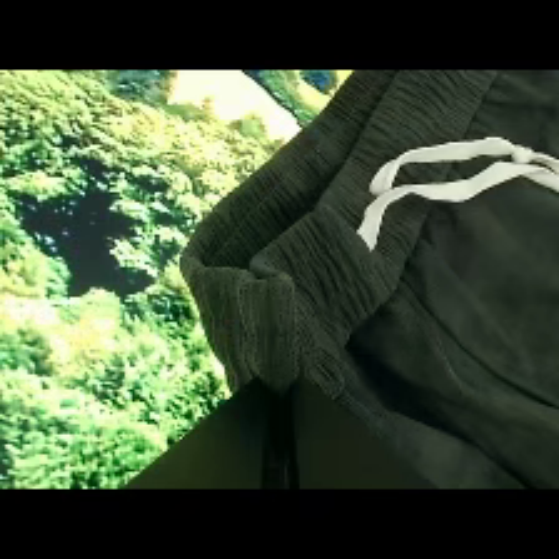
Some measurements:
What's the distance to the spot at pixel (213, 165) from the camera position?
326 millimeters
How far is the spot at pixel (136, 435) from me, looking through this camera?
281 millimeters
Is the spot at pixel (131, 470) less than 200 millimeters from the camera? Yes or no?
No
Please tell me the depth of the spot at pixel (73, 215) as seen from the camera.
305 millimeters
Camera-to-spot at pixel (38, 258) range?
296 millimeters
depth of the spot at pixel (170, 163)
323 millimeters
